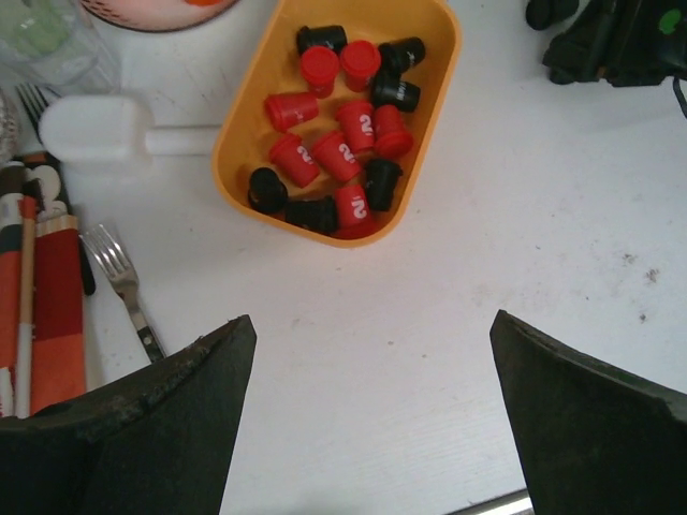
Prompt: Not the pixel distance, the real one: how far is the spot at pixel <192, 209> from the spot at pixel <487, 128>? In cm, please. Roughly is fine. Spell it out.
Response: thirty centimetres

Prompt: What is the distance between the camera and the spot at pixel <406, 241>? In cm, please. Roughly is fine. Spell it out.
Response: thirty-nine centimetres

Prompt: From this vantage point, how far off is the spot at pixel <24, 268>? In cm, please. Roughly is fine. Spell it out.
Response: thirty-five centimetres

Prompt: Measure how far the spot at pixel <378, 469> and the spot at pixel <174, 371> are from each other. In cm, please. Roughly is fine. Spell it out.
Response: thirty-one centimetres

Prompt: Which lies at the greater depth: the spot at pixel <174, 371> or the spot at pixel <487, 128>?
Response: the spot at pixel <487, 128>

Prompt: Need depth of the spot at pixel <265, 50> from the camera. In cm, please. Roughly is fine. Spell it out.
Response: thirty-six centimetres

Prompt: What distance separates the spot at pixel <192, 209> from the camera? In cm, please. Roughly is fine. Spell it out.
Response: forty centimetres

